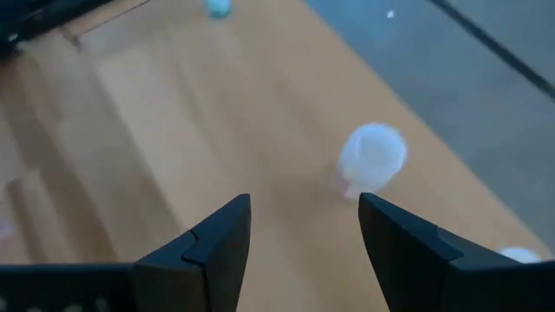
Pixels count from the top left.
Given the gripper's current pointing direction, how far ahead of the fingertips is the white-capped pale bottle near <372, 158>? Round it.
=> 0.05 m from the fingertips.
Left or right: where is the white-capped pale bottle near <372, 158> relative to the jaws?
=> right
